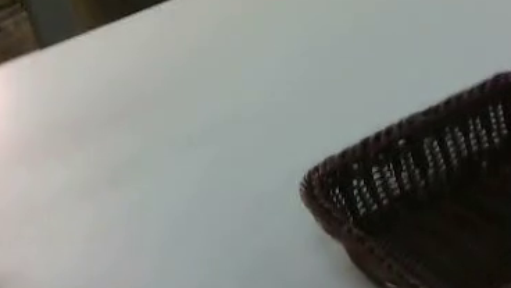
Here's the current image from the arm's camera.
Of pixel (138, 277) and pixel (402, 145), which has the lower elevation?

pixel (138, 277)

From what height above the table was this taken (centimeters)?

44.4 cm

